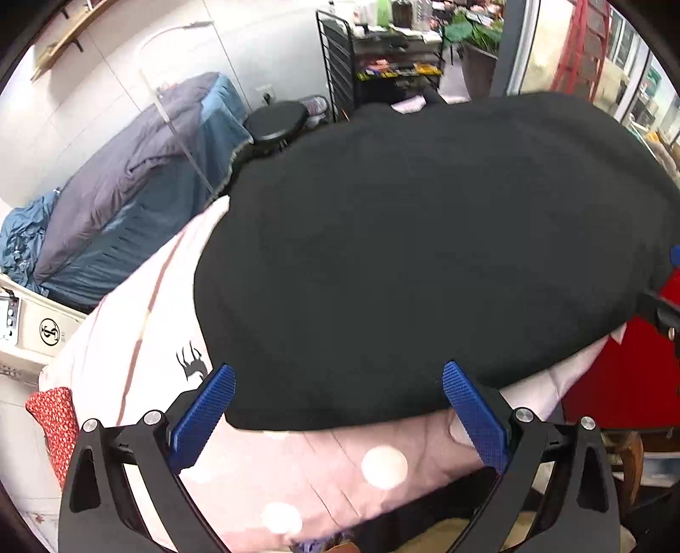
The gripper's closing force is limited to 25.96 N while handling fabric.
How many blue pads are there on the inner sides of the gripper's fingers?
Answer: Two
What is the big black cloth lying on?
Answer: It is lying on a pale pink and white bed cover.
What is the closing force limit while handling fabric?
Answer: 25.96 N
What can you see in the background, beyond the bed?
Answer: A round black stool, a dark shelf cart, a potted plant, a red ladder and a blue-covered bed or couch
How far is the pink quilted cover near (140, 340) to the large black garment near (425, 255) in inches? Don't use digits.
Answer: twenty-four inches
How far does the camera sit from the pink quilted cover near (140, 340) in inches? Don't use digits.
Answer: eighteen inches
